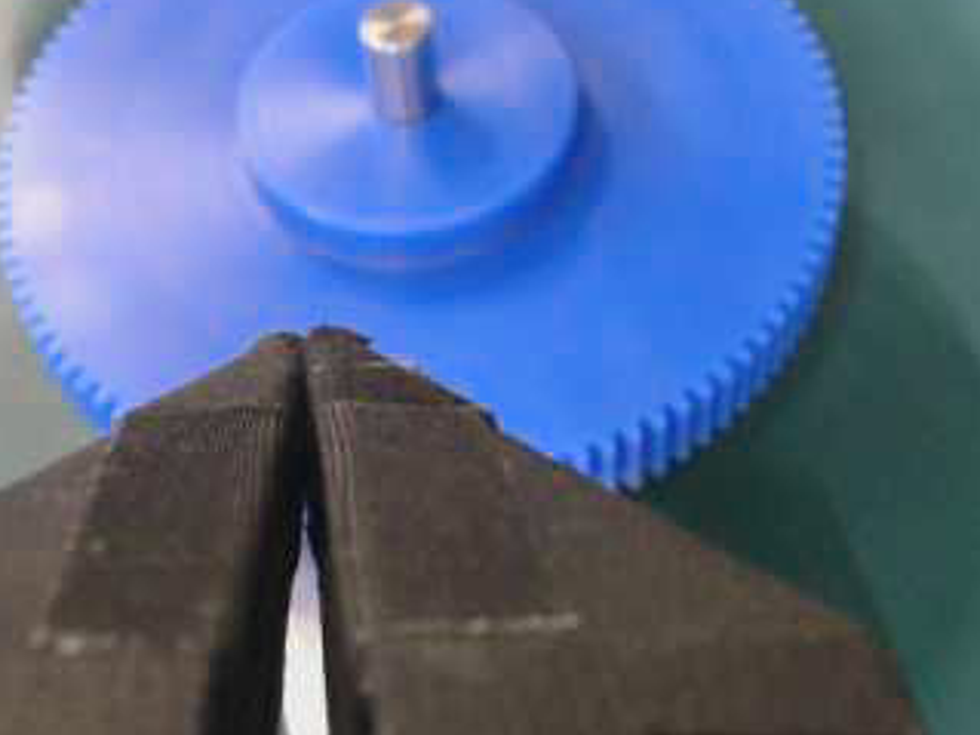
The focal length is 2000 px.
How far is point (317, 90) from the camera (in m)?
0.35
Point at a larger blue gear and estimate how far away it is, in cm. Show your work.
Pixel: (597, 250)
Edge pixels: (12, 110), (840, 203)
Size in the image = √((840 − 12)² + (203 − 110)²) = 833 px
Physical size ≈ 14.7 cm
Depth = focal length × physical size / size in the image = 2000 × 14.7 / 833 = 35.3 cm
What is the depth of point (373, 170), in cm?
33.4
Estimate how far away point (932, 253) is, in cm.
38.4
